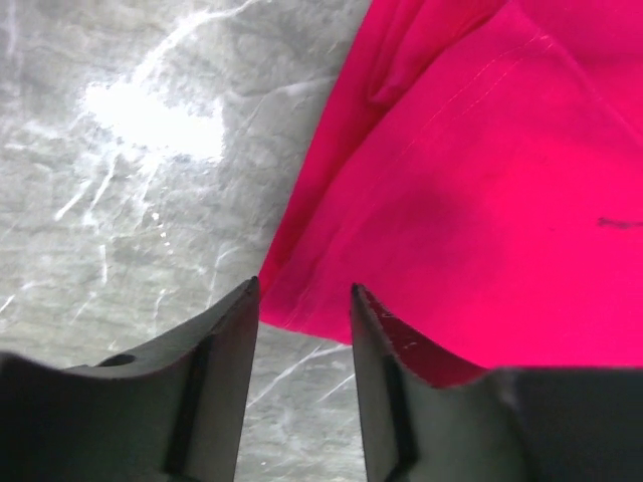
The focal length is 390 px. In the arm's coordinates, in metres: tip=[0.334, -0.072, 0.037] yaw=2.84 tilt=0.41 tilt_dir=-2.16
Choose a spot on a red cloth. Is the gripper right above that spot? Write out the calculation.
Red cloth: pixel (469, 186)
Going straight down, the gripper lands at: (300, 259)
Offset right in the picture ≈ 0.070 m
Offset up in the picture ≈ 0.031 m
Picture right, in the arm's axes = (cos(yaw), sin(yaw)) = (cos(2.84), sin(2.84)) = (-0.955, 0.297)
Picture up, in the arm's axes = (-sin(yaw), cos(yaw)) = (-0.297, -0.955)
Move = offset right * picture right + offset up * picture up = 0.070 * (-0.955, 0.297) + 0.031 * (-0.297, -0.955) = (-0.076, -0.009) m
New position = tip + move = (0.334, -0.072) + (-0.076, -0.009) = (0.258, -0.081) m
Length of the move = sqrt((-0.076)^2 + (-0.009)^2) = 0.077 m
Lined up (within 0.02 m)? 0.077 >= 0.02, so no
